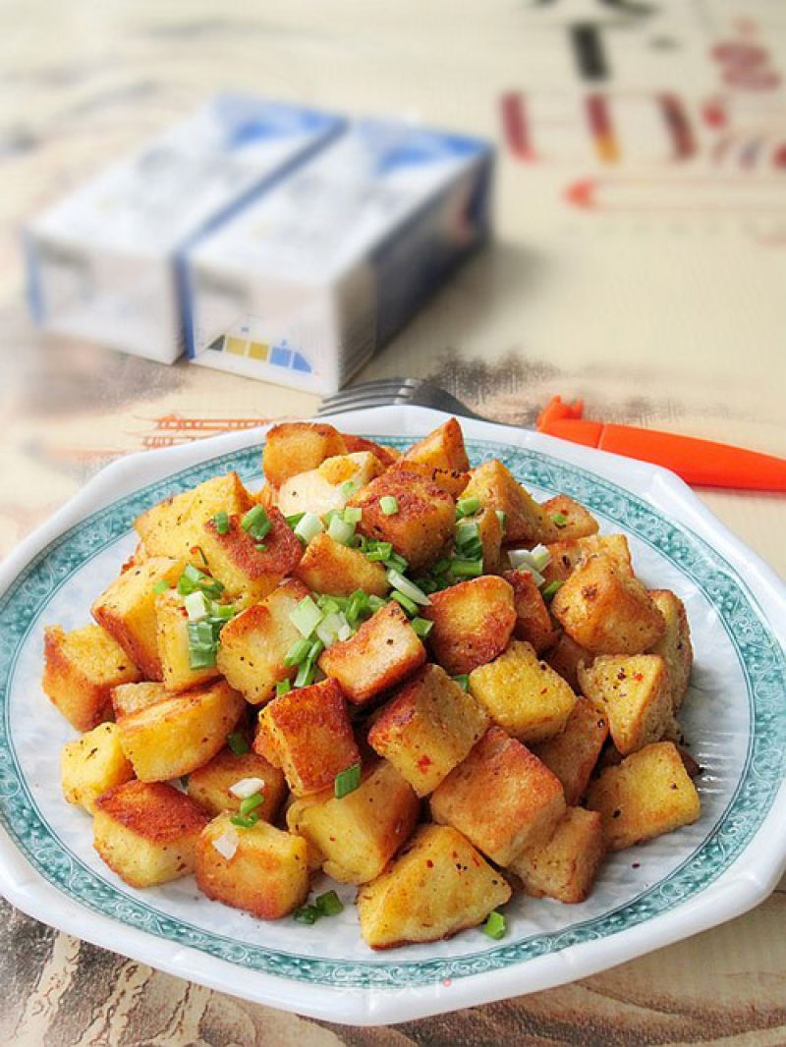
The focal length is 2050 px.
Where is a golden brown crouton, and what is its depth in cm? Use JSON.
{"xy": [429, 891], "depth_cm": 46.6}
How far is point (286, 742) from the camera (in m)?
0.467
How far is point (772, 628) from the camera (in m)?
0.530
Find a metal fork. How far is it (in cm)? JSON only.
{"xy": [394, 395], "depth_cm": 62.7}
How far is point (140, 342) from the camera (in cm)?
71.2
